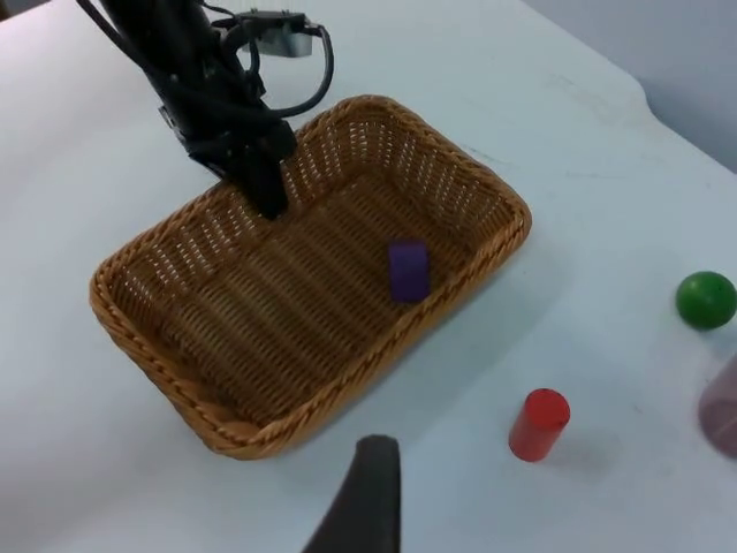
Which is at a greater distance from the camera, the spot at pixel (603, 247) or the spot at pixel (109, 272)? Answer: spot at pixel (603, 247)
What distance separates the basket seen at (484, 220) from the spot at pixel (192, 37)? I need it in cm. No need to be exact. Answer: 26
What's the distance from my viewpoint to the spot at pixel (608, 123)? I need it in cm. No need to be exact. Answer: 68
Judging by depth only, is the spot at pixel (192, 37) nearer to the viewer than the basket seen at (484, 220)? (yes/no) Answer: Yes
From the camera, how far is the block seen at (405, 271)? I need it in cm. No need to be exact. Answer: 54
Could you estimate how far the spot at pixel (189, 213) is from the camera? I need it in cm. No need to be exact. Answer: 53
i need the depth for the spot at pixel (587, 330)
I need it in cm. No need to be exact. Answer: 55
